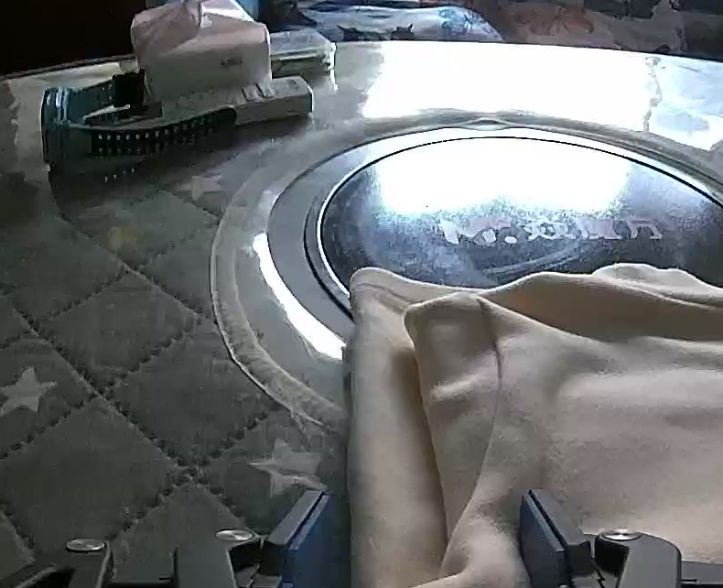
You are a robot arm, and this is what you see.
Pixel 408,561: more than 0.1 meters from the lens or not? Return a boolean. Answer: true
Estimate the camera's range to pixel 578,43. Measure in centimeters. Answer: 182.1 centimeters
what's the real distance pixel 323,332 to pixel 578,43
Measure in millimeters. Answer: 1845 millimeters
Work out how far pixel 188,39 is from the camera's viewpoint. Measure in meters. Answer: 0.430 meters
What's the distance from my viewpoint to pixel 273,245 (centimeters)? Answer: 31.1 centimeters
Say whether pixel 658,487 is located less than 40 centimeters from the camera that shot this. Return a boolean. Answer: true
